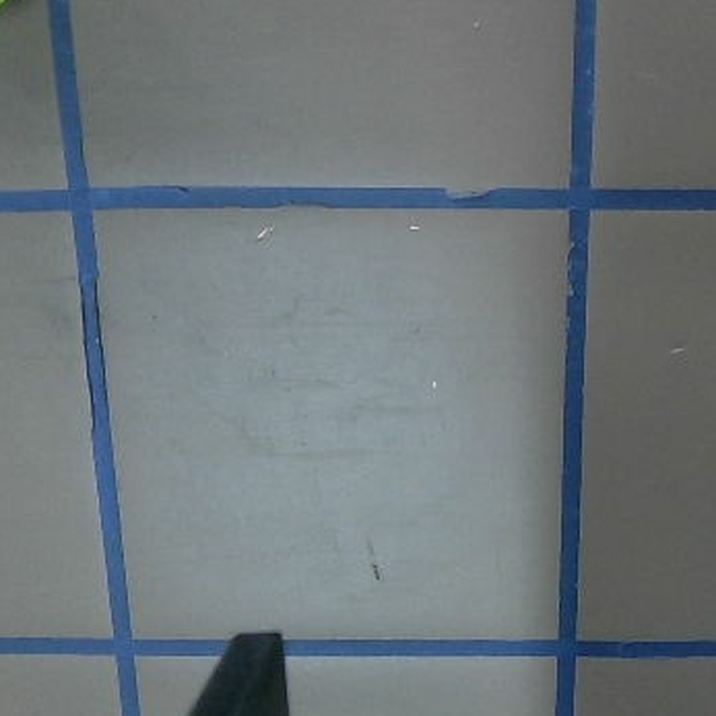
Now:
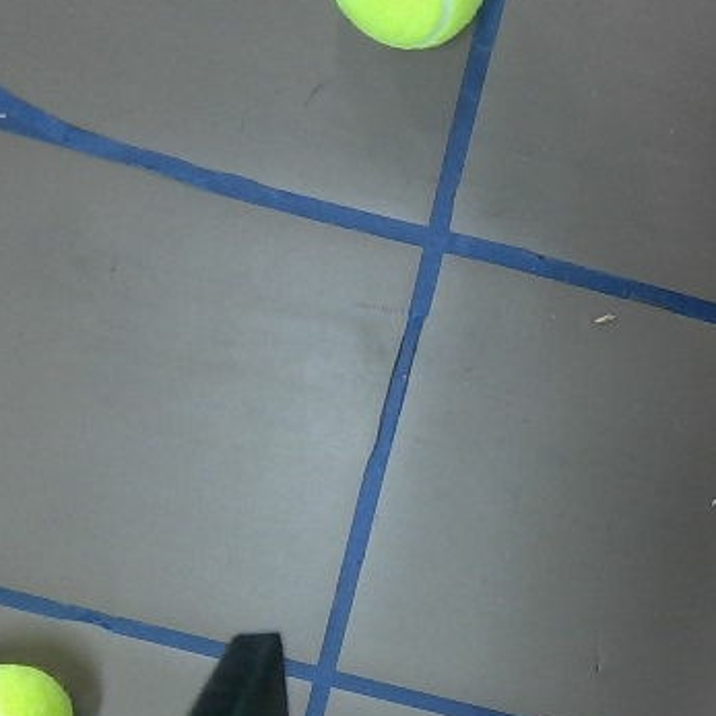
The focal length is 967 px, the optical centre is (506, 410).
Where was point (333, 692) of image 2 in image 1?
[137, 660]
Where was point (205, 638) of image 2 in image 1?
[8, 638]
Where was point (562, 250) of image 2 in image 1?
[202, 177]
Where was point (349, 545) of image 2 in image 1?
[103, 516]
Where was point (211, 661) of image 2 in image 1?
[16, 658]
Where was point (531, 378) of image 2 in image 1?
[216, 310]
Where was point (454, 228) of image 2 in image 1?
[93, 183]
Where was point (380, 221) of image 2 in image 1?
[22, 196]
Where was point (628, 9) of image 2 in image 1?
out of view
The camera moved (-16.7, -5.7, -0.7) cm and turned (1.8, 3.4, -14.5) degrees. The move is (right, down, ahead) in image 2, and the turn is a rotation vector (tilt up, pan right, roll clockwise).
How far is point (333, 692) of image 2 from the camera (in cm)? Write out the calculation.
Match in image 1: (137, 660)
Lens distortion: small
Corrected for the turn = (137, 660) rotated by (-1.8, -3.4, 14.5) degrees = (10, 588)
Shift in x = 10 - 333 = -323 px
Pixels from centre = 10 - 506 = -496 px
Depth = (focal length * move right - pixels from centre * move ahead) / shift = (967 * (-16.7) - (-496) * (-0.7)) / (-323) = (-16148.9 - 347.2) / (-323) = -16496.1 / (-323) = 51.1 cm
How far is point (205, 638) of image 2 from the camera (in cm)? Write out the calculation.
Match in image 1: (8, 638)
Lens distortion: small
Corrected for the turn = (8, 638) rotated by (-1.8, -3.4, 14.5) degrees = (-117, 533)
Shift in x = -117 - 205 = -322 px
Pixels from centre = -117 - 506 = -623 px
Depth = (focal length * move right - pixels from centre * move ahead) / shift = (967 * (-16.7) - (-623) * (-0.7)) / (-322) = (-16148.9 - 436.1) / (-322) = -16585 / (-322) = 51.5 cm
